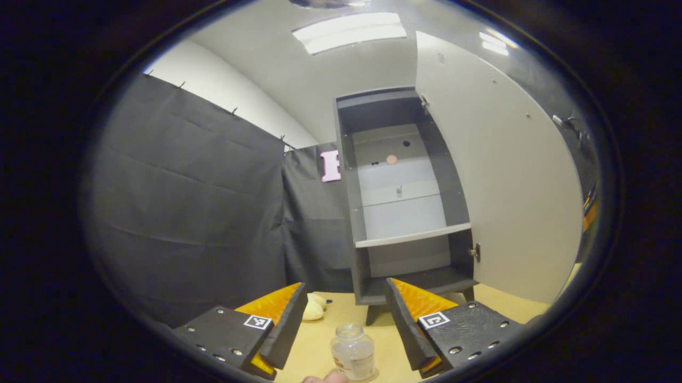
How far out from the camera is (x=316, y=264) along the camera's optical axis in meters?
1.09

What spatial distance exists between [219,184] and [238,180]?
0.567 ft

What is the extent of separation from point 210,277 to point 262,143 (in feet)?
4.17

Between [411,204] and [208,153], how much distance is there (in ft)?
4.10

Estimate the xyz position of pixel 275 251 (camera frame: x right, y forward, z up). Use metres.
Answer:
(-0.460, 1.084, -0.467)

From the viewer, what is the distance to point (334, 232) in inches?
45.39

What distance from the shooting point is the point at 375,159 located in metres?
0.85

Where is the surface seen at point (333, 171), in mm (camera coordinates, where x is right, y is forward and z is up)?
(-57, 1431, 217)

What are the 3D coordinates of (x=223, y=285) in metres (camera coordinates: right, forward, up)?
(-0.684, 0.679, -0.611)

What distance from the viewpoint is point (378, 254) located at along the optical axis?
27.85 inches

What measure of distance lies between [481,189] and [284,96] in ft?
9.33

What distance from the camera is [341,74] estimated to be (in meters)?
1.86

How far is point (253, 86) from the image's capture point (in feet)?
5.69

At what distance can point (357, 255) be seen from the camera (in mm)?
474

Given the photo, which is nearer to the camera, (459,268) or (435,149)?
(459,268)

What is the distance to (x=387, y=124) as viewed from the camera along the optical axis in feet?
2.77

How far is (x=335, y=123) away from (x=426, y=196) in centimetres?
54.9

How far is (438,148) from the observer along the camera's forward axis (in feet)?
1.96

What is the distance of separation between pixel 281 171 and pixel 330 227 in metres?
0.77

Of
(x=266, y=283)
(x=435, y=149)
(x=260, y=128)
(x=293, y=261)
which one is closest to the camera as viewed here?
(x=435, y=149)

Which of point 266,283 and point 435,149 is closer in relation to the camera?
point 435,149

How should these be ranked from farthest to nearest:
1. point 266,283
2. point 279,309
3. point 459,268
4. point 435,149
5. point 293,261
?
point 293,261 > point 266,283 > point 435,149 > point 459,268 > point 279,309

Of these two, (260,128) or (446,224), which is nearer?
(446,224)
